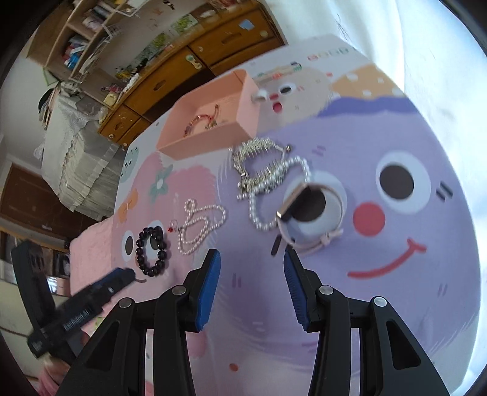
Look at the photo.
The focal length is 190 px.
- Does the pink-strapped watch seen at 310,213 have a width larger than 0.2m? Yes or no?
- No.
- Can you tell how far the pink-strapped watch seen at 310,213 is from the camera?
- Approximately 0.184m.
